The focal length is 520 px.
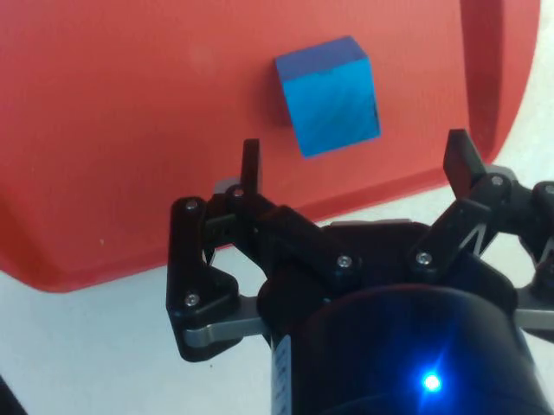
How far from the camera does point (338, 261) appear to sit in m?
0.136

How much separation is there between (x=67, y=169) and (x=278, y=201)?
14.7 centimetres

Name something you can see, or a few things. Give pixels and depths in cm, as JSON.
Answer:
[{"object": "block", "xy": [329, 96], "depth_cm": 29.5}]

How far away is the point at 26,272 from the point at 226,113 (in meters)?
0.189

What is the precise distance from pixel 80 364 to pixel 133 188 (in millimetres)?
190

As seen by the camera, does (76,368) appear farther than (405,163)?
Yes

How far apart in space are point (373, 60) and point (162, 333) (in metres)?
0.282

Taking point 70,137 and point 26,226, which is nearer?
point 70,137

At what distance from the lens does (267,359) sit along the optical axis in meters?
0.482

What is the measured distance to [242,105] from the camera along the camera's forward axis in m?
0.346

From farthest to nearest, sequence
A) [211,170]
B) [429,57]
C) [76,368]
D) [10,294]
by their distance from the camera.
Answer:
[76,368], [10,294], [211,170], [429,57]

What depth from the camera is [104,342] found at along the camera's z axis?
1.490 ft

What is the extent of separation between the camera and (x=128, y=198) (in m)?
0.376

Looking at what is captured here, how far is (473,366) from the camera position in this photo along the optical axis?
0.341 ft

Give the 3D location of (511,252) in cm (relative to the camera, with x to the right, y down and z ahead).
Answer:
(19.1, 2.9, 43.5)

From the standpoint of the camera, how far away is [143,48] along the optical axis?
321 mm

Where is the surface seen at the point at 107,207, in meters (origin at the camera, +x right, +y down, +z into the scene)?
(-0.123, -0.006, 0.379)

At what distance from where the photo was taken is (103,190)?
371 mm
